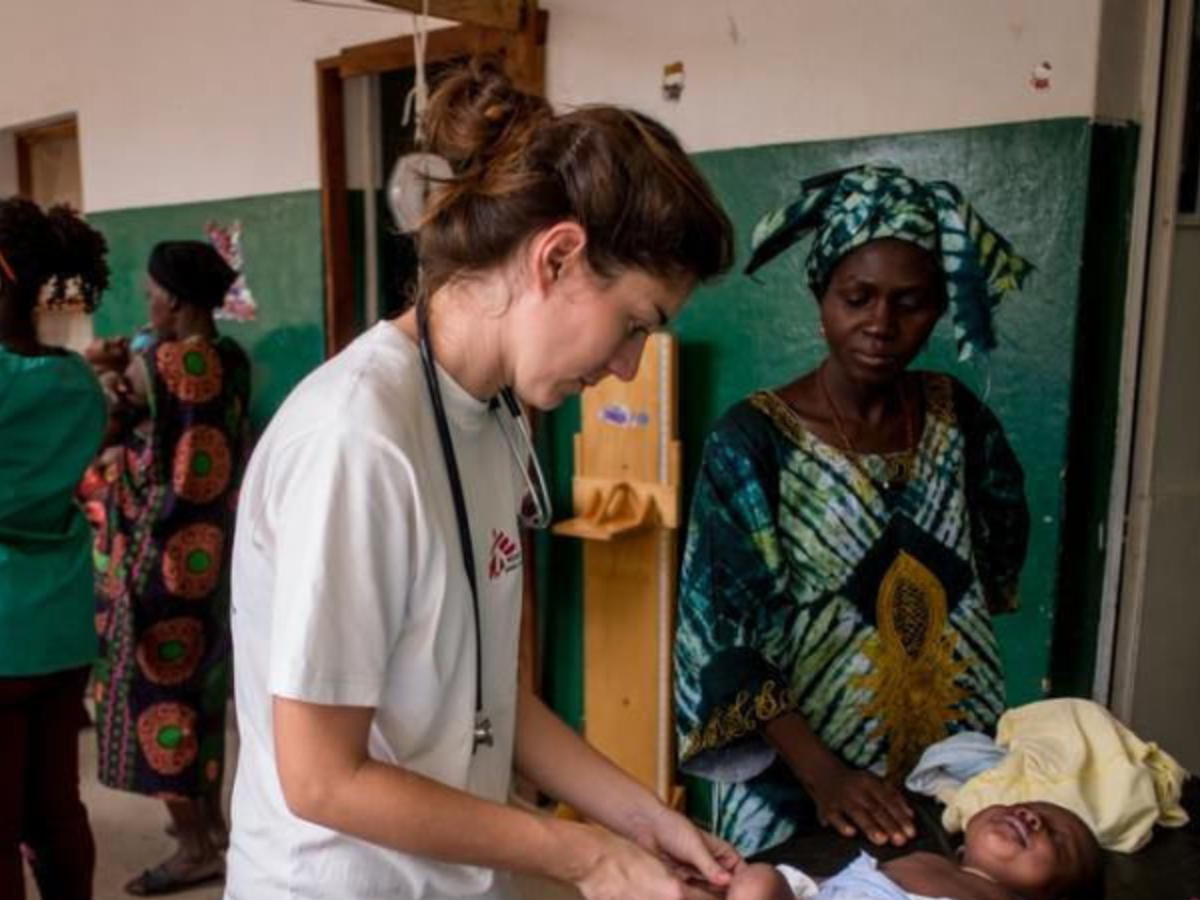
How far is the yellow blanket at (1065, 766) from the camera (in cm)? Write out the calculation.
Edge pixels: (950, 790), (1184, 823)
True span: about 31.8 cm
Span in the image = sqrt((1184 - 950)^2 + (823 - 790)^2) = 236 px
Focal length: about 1370 px
Depth = focal length * true span / span in the image = 1370 * 31.8 / 236 = 184.6 cm
